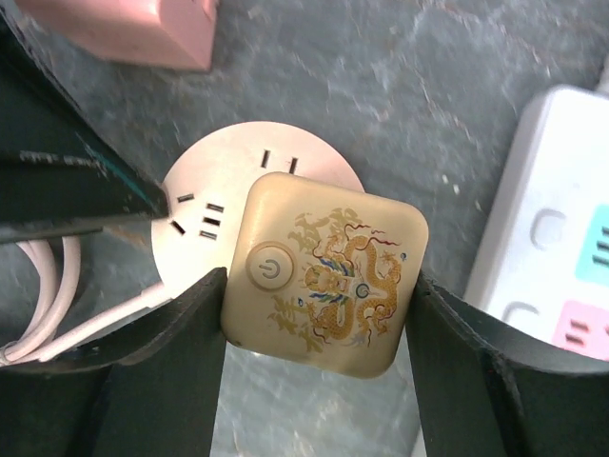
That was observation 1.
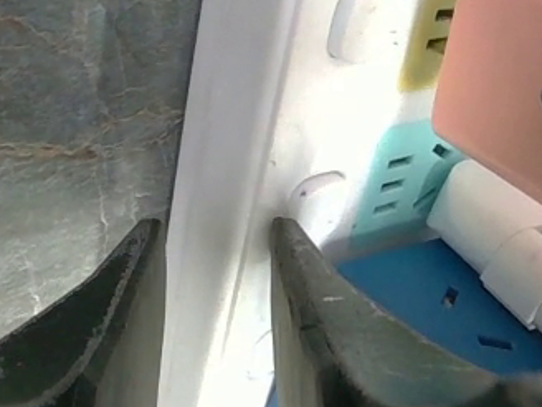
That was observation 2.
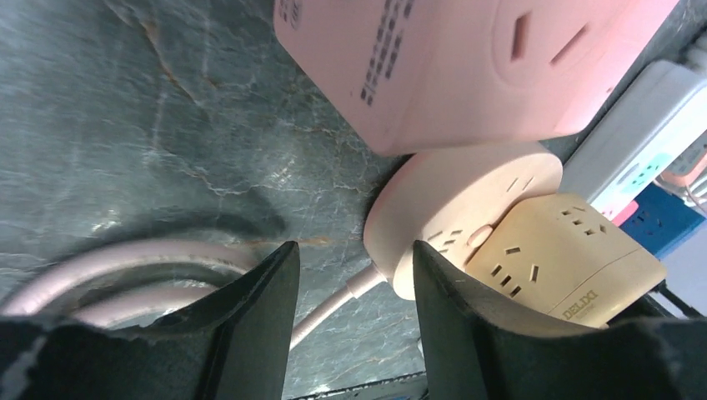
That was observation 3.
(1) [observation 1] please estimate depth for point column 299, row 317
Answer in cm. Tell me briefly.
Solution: Roughly 12.3 centimetres.
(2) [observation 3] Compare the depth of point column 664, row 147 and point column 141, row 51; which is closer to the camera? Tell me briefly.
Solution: Going with point column 141, row 51.
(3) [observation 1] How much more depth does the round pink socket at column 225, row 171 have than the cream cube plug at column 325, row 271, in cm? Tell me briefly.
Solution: The round pink socket at column 225, row 171 is farther by 6.1 centimetres.
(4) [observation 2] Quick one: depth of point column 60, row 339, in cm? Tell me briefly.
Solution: I'd say 8.6 centimetres.
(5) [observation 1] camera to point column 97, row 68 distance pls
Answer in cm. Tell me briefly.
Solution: 22.0 centimetres.
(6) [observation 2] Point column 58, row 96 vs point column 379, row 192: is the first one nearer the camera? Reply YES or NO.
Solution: YES
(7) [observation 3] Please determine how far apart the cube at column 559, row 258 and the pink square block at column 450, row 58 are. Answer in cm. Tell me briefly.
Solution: About 12.5 centimetres apart.
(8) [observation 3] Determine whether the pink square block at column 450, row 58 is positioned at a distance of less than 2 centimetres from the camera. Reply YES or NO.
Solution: NO
